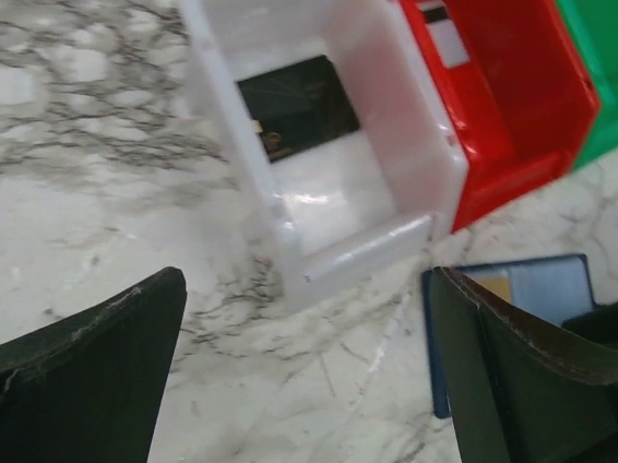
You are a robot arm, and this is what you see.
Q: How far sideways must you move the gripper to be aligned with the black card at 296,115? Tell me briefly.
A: 0.6 inches left.
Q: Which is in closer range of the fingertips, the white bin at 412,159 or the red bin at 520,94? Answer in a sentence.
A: It's the white bin.
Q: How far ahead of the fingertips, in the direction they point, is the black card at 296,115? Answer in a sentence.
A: That'd be 7.0 inches.
